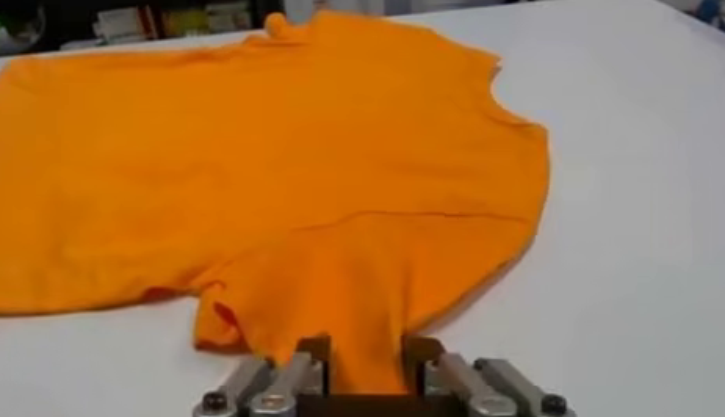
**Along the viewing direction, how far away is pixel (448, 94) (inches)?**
About 17.4 in

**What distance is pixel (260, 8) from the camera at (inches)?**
About 64.6 in

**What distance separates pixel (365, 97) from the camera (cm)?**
About 45.1 cm

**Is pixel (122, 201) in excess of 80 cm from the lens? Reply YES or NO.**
NO

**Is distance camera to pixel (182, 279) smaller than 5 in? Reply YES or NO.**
NO

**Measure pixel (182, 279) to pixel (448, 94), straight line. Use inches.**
About 10.9 in

